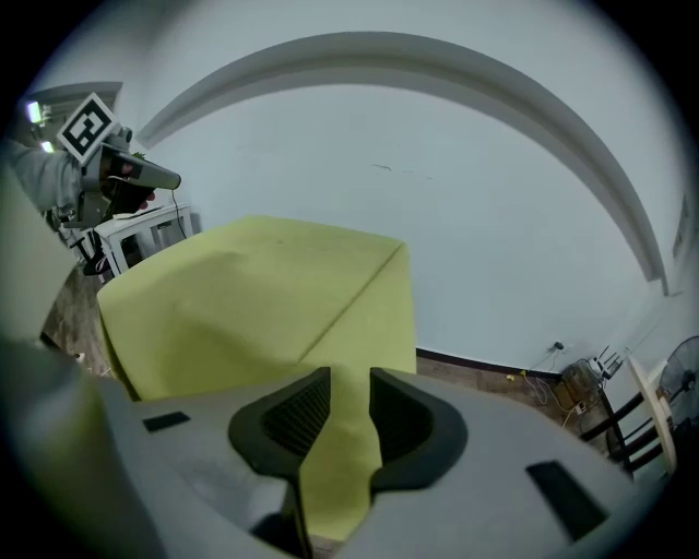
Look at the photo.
Depth estimate for the point at [427, 260], please. (Unit: centimeters) Tell me briefly.
Answer:
Roughly 68.8 cm.
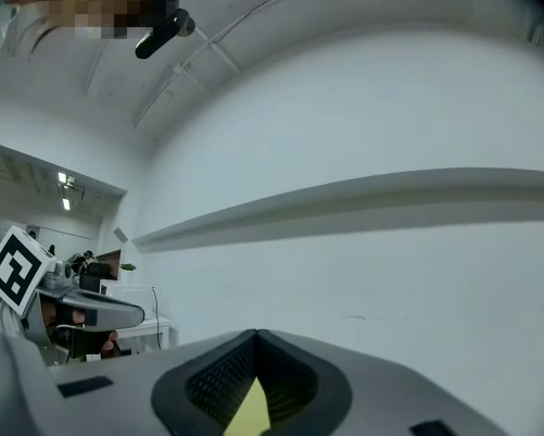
Depth estimate for the point at [151, 163], please. (Unit: centimeters) Tell me briefly.
Answer:
Roughly 186.6 cm.
